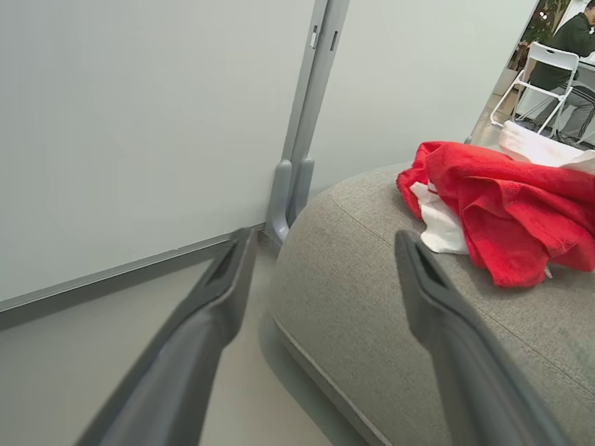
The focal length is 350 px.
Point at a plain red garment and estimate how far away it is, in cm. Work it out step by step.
Pixel: (544, 215)
Edge pixels: (521, 286), (550, 167)
Apparent size = sqrt((550 - 521)**2 + (286 - 167)**2) = 122 px
Physical size ~ 11.9 cm
Depth = focal length * physical size / apparent size = 350 * 11.9 / 122 = 34.1 cm
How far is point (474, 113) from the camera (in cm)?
136.0
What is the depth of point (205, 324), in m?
0.072
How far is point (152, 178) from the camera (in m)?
0.549
